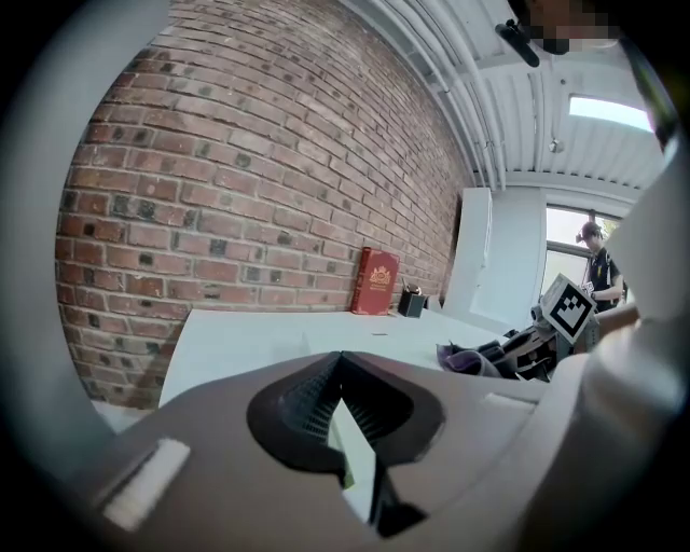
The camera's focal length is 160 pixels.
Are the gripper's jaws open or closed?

The jaws look closed or nearly closed, with their tips together.

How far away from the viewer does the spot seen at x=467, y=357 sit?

0.224 m

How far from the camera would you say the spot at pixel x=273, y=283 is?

0.464 m

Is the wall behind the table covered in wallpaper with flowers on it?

No, it is a brick wall.

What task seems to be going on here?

A hand-held gripper is being used at a white table, but the exact task isn't clear.

